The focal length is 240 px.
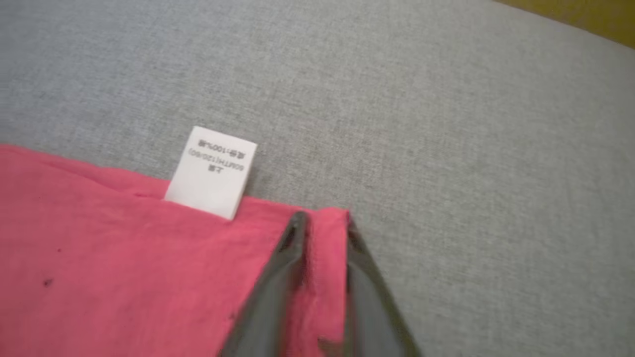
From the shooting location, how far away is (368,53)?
0.139 meters

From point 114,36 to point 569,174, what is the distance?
25.5 cm

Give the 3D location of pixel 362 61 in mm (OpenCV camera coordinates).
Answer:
(24, -76, 135)

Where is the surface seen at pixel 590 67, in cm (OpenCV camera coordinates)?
(21.0, -10.2, 17.6)

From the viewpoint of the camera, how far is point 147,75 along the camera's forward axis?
118 millimetres

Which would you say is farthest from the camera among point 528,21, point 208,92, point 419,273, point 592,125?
point 528,21

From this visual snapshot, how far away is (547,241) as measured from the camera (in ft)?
0.354

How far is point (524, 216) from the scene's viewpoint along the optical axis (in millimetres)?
112

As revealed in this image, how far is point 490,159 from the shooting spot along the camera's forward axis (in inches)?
4.72

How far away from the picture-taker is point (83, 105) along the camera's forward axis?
10.9 cm

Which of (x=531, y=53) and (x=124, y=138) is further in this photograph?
(x=531, y=53)

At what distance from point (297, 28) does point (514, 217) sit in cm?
15.1

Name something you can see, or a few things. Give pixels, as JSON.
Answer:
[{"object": "label", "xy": [211, 170]}]

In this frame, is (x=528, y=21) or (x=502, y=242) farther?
(x=528, y=21)

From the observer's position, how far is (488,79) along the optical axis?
14.5cm

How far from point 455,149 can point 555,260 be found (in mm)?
66

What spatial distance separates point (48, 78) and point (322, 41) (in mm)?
141

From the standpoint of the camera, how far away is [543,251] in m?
0.106
